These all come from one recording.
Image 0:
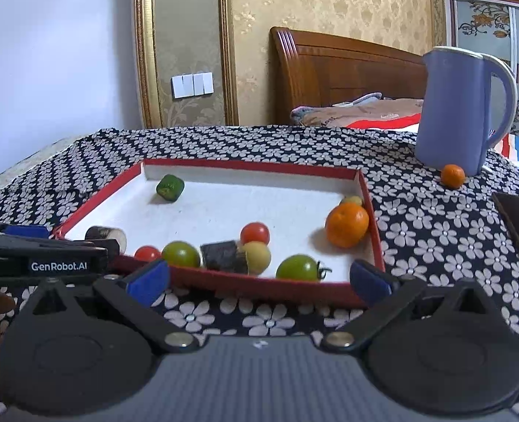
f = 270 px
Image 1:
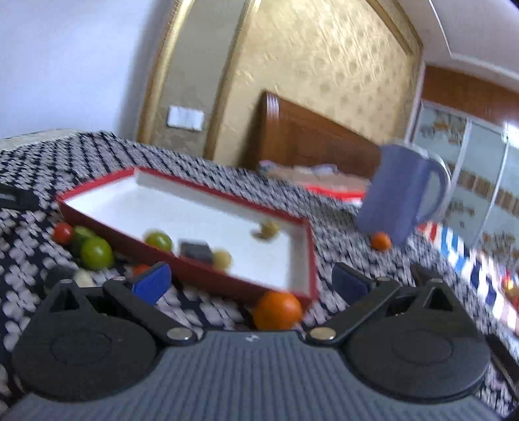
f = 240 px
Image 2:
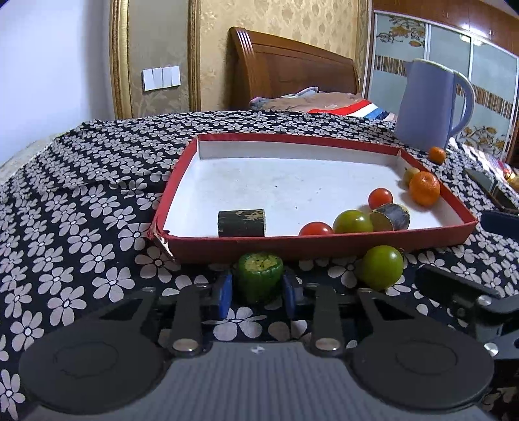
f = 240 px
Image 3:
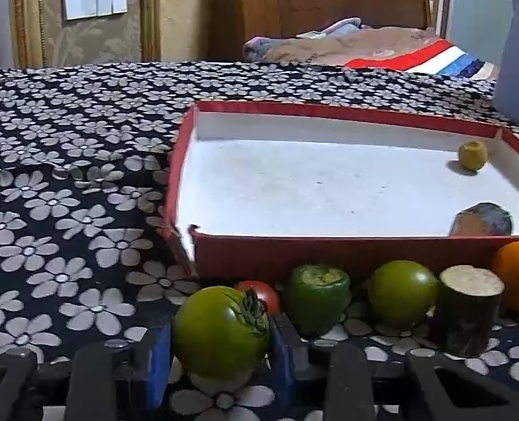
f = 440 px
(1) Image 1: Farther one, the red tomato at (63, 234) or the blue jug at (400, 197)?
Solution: blue jug
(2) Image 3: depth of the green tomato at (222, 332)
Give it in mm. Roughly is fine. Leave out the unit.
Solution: 133
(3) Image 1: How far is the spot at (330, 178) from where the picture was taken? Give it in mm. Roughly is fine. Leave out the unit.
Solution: 1505
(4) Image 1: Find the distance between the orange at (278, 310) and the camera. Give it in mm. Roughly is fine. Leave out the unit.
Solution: 190
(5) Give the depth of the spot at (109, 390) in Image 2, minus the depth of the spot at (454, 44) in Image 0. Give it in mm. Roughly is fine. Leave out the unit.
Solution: -2189
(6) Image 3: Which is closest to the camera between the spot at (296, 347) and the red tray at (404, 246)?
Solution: spot at (296, 347)
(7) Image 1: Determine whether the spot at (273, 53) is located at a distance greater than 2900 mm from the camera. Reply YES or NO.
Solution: NO
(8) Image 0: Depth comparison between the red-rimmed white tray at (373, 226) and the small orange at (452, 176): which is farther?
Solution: small orange
